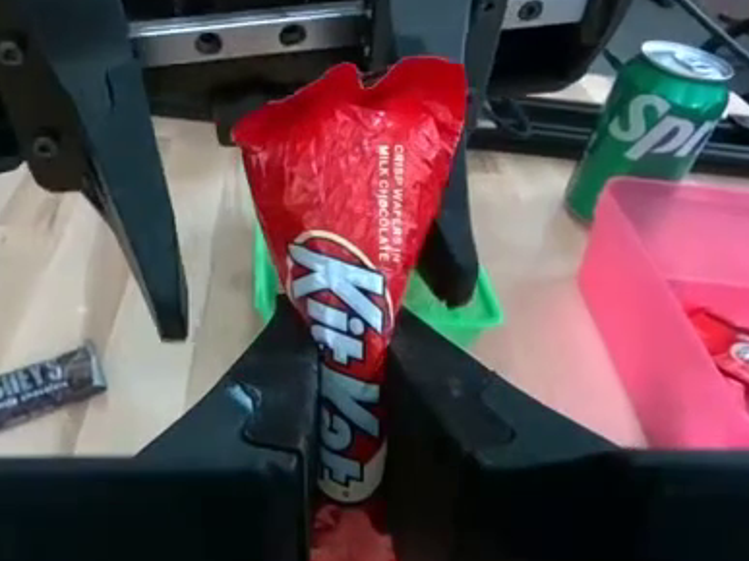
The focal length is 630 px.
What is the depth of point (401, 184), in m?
0.09
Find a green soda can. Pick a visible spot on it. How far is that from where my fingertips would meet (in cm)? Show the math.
Where the fingertips would meet: at (352, 329), depth ≈ 10.9 cm
Green soda can: at (666, 103), depth ≈ 37.7 cm
Ahead = object depth - fingertip depth = 37.7 - 10.9 = 26.8 cm
Right of the fingertips ≈ 21.6 cm
Down from the fingertips ≈ -9.0 cm
Distance = √(ahead² + right² + down²) = √(26.8² + 21.6² + (-9.0)²) = 35.6 cm
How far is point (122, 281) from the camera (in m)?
0.36
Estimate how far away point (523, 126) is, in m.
0.51
